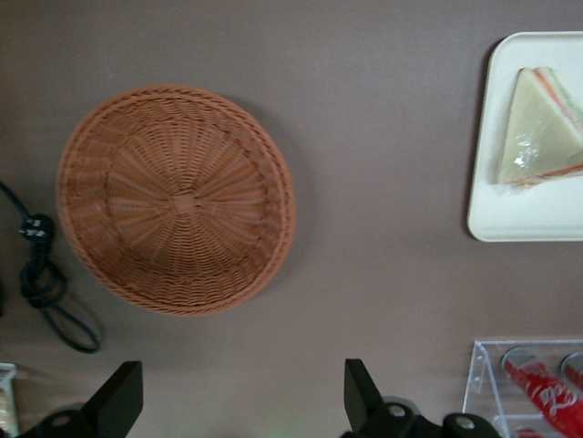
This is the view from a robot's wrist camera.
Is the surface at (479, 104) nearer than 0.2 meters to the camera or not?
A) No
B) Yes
A
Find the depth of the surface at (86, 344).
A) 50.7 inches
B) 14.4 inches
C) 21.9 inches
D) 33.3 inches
C
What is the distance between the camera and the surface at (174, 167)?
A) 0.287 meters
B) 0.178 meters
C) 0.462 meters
C
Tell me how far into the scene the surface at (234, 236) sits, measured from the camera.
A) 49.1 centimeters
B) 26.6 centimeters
A
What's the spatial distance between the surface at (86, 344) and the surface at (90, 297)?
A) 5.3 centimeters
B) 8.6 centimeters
B
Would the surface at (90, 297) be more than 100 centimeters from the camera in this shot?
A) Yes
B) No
B
